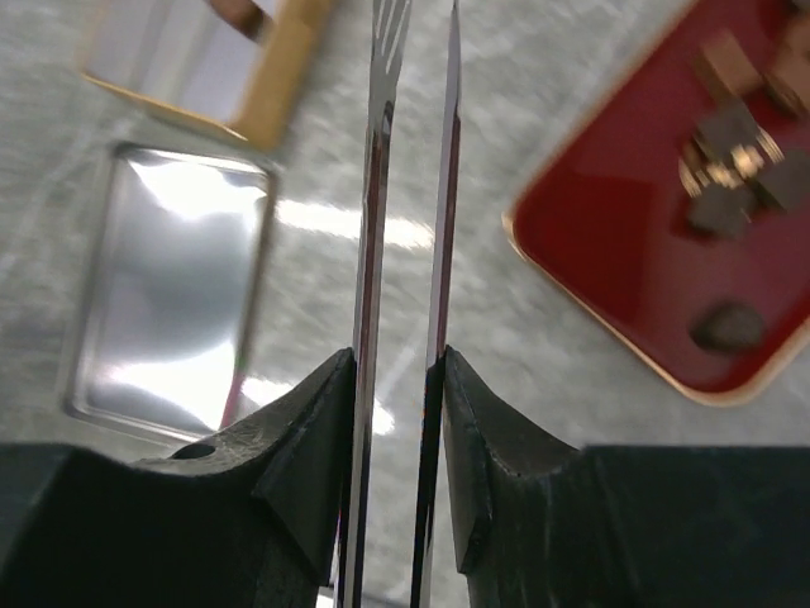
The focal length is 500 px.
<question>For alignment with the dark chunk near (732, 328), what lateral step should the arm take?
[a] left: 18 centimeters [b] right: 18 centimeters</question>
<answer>[b] right: 18 centimeters</answer>
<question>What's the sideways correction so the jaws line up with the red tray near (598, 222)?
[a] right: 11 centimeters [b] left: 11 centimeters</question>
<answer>[a] right: 11 centimeters</answer>
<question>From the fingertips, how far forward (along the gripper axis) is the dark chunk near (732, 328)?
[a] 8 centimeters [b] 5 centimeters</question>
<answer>[a] 8 centimeters</answer>
